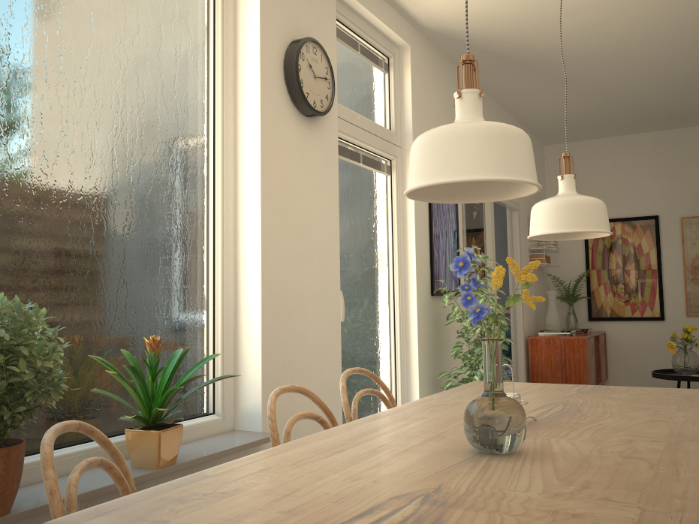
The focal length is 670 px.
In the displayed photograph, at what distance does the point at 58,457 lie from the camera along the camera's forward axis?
2.08 meters

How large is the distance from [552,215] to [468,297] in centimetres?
66

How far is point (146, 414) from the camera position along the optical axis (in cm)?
218

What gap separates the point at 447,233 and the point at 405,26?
1.45 m

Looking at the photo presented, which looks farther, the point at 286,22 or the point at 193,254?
the point at 286,22

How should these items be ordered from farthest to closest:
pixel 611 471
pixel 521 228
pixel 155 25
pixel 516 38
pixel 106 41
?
pixel 521 228 → pixel 516 38 → pixel 155 25 → pixel 106 41 → pixel 611 471

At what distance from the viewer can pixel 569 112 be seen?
6.48m

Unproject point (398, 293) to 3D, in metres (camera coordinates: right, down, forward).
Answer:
(0.31, 0.20, 4.22)

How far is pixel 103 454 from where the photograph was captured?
2.23 metres

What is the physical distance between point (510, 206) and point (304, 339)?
3.81 meters

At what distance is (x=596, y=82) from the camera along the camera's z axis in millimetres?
5587

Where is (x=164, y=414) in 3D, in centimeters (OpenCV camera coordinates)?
(-64, 52, 230)

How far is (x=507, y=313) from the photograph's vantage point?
786 centimetres

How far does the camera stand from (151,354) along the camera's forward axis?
2.22 m

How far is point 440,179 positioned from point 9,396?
128cm

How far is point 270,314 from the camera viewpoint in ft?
9.35

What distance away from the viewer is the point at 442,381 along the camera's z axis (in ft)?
15.0

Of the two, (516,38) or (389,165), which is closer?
(389,165)

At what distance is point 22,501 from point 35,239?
2.53 ft

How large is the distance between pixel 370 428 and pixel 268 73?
189cm

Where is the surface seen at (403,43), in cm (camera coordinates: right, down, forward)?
(35, -143, 432)

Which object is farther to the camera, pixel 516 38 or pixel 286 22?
pixel 516 38

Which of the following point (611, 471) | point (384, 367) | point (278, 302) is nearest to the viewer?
point (611, 471)
